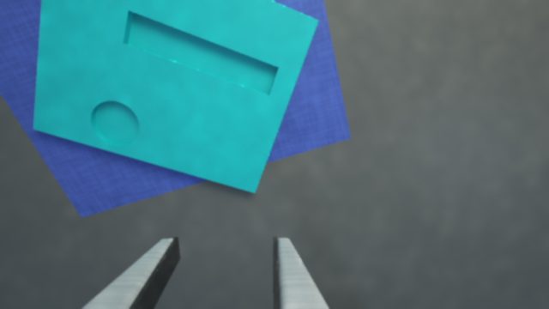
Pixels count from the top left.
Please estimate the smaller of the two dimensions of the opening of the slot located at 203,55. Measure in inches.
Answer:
approximately 1.0 inches
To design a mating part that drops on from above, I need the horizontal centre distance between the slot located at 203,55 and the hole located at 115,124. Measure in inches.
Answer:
approximately 3.8 inches
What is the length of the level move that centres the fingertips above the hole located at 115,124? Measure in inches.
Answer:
approximately 4.4 inches
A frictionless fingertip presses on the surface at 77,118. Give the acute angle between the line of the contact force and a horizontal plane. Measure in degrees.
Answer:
approximately 90 degrees
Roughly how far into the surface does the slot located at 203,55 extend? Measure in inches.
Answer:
approximately 0.3 inches
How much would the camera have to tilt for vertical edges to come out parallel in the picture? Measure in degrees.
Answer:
approximately 70 degrees
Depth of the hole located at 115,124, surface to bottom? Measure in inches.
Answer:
approximately 0.3 inches
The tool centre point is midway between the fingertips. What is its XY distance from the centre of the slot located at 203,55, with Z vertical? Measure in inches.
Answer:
approximately 3.2 inches
